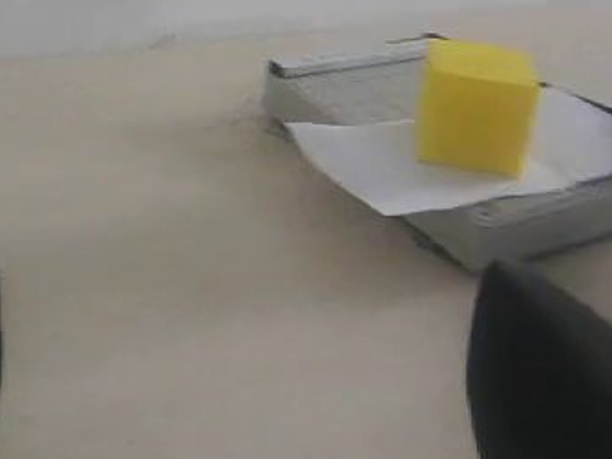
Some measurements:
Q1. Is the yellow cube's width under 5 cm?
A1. No

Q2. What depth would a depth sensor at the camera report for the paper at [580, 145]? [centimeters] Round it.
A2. ~59 cm

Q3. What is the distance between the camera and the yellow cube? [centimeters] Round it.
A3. ~52 cm

